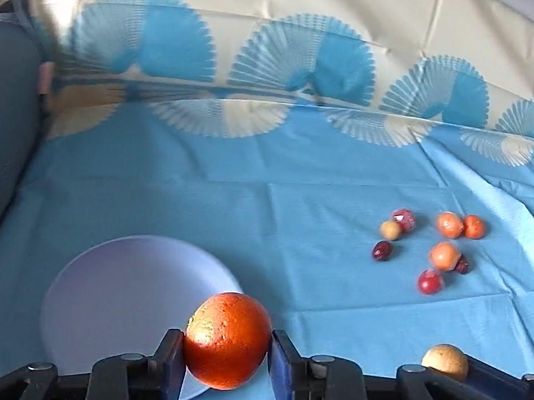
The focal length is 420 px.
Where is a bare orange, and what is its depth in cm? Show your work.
Pixel: (229, 330)
Endpoints: (203, 382), (249, 297)
Size in the image = sqrt((249 - 203)**2 + (382 - 297)**2) = 97 px
True size ~ 3.3 cm
Depth = focal length * true size / size in the image = 420 * 3.3 / 97 = 14.3 cm
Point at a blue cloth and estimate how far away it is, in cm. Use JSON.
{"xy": [311, 231], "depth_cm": 52.7}
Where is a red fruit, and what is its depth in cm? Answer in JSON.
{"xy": [429, 283], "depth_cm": 46.5}
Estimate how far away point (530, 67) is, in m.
0.69
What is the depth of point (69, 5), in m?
0.57
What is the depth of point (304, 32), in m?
0.64
